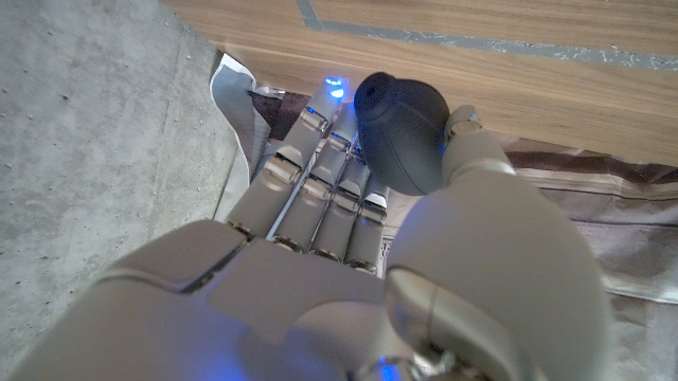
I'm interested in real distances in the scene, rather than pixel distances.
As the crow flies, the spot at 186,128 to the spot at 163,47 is 120 millimeters.
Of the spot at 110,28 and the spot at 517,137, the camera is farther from the spot at 517,137.
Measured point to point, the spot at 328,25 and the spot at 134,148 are 328 millimeters apart.
